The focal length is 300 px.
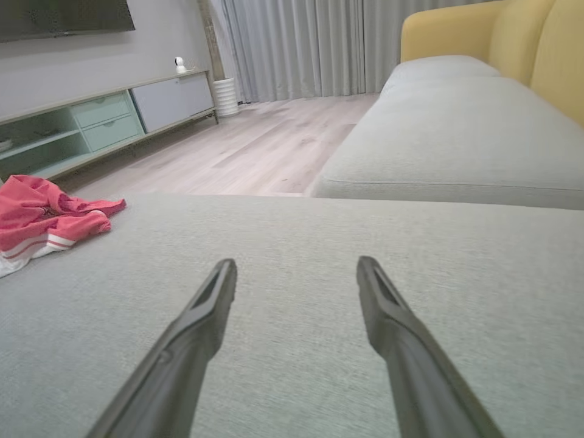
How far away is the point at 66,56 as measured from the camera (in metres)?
2.10

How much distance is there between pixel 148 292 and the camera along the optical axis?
0.968ft

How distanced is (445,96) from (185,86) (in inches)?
91.90

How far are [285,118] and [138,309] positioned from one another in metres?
2.81

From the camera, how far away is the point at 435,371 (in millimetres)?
62

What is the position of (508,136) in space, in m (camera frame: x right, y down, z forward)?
(0.421, -0.161, 0.589)

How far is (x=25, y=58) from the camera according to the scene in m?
1.88

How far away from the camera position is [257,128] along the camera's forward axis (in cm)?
269.2

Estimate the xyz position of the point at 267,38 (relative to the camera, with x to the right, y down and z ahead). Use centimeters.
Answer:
(-28.5, -209.0, 361.9)

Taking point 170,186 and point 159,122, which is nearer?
point 170,186

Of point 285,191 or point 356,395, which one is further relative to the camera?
point 285,191

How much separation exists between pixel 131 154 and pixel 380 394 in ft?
9.27

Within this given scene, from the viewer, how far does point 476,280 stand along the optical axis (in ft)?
0.80

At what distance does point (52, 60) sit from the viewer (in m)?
2.02

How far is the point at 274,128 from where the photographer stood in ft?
8.50

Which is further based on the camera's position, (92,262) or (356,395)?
(92,262)

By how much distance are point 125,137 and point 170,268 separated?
88.37 inches
